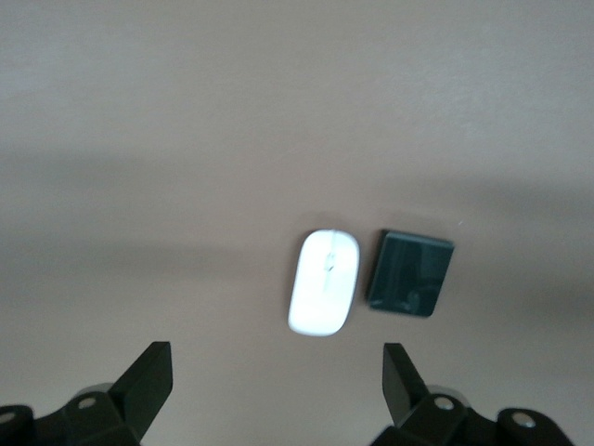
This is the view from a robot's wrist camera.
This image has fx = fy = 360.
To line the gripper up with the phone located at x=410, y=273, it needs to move 120 mm right.
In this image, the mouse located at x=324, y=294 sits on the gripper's right.
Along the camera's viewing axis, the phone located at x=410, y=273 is 356 mm out.
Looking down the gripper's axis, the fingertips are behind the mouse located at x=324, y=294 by 182 mm.
